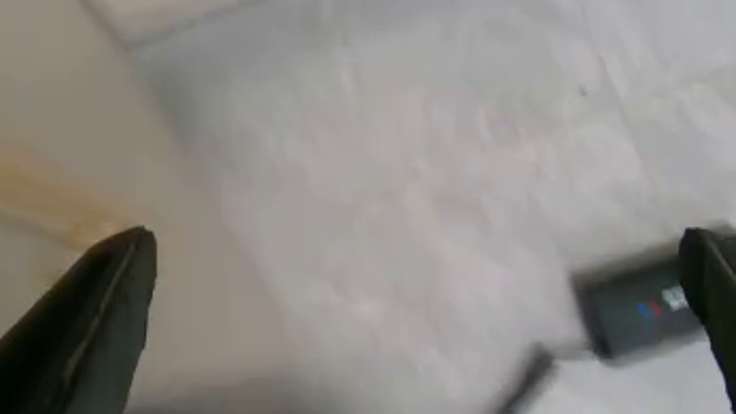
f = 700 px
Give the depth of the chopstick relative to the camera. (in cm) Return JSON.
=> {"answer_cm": null}
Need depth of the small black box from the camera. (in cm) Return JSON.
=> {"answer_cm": 71.7}
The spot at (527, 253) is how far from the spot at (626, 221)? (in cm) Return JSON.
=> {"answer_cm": 12.0}
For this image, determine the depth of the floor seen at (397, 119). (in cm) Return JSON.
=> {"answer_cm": 82.0}
